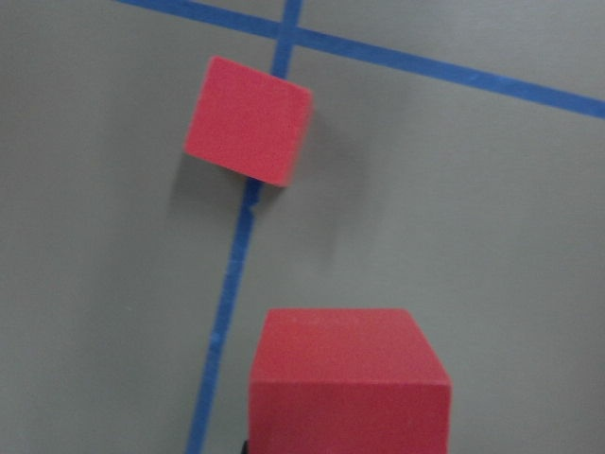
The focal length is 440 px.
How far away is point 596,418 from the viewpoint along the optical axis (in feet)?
0.869

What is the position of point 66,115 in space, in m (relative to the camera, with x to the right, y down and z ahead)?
(-0.143, -0.066, 0.264)

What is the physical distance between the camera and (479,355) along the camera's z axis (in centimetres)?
26.5

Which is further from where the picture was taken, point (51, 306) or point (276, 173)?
point (51, 306)

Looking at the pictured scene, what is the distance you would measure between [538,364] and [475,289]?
0.060m

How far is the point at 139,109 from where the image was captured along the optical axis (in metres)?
0.262

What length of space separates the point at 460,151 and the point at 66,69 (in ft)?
0.788

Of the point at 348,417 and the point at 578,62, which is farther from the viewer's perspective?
the point at 578,62

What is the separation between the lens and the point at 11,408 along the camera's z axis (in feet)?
0.926

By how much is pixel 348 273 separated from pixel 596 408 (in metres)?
0.173

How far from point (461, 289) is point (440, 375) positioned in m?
0.165

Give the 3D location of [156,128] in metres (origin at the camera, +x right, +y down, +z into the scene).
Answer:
(-0.088, -0.058, 0.262)

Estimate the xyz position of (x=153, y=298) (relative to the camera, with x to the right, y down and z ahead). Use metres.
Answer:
(-0.093, 0.046, 0.272)

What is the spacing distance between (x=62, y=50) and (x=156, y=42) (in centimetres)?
5.8

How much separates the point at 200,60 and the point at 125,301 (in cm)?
15.4

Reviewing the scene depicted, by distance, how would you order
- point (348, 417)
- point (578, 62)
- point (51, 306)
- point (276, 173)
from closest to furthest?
point (348, 417)
point (276, 173)
point (578, 62)
point (51, 306)

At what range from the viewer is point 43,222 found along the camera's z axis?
27.1 cm

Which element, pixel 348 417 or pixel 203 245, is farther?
pixel 203 245

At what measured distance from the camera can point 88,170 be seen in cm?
26.7

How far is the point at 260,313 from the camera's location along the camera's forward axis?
269 millimetres

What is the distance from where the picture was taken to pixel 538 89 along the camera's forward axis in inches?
9.88

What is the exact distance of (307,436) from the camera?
10.7 centimetres

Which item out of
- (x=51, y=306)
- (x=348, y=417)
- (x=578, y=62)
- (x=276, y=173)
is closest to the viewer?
(x=348, y=417)
